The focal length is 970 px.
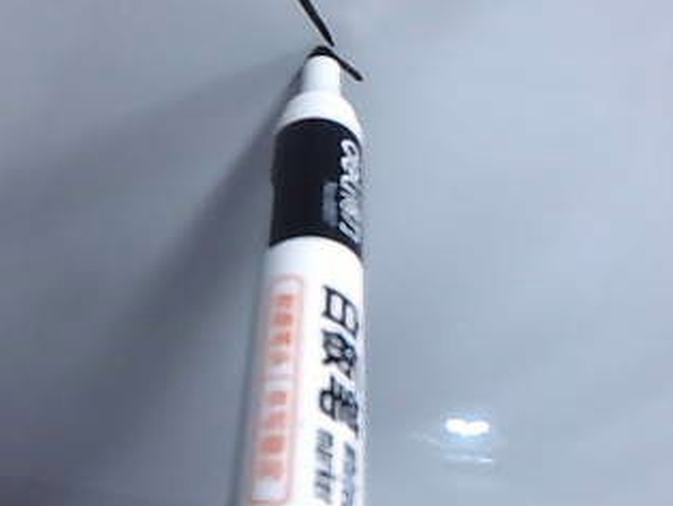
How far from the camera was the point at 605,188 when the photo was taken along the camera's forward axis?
18.4 centimetres

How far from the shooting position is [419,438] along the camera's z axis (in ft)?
0.855

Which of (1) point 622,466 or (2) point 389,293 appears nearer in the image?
(2) point 389,293

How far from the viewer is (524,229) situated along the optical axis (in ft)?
0.649

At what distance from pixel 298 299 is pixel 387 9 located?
69 mm

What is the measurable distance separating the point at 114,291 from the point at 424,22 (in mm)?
121

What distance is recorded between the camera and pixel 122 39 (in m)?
0.193

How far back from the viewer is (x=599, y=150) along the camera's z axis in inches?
7.04

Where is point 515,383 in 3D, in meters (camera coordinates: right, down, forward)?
(0.043, 0.031, 0.233)

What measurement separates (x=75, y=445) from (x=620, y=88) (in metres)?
0.220

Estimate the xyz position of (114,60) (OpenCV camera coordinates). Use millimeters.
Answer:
(-45, -39, 197)

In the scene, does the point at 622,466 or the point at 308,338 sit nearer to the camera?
the point at 308,338

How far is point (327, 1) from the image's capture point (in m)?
0.172

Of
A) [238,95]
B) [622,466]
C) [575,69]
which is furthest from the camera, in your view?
[622,466]

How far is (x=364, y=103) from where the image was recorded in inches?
7.35

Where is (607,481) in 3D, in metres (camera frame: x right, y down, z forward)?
(0.070, 0.059, 0.251)

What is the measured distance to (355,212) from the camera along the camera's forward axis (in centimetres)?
14.1

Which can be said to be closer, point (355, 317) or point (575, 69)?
point (355, 317)

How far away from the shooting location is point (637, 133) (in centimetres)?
17.4

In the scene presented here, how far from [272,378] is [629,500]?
17.0 centimetres

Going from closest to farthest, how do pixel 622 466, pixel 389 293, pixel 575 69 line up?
pixel 575 69
pixel 389 293
pixel 622 466

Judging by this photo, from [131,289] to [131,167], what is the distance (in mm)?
43

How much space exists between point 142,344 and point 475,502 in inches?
4.07
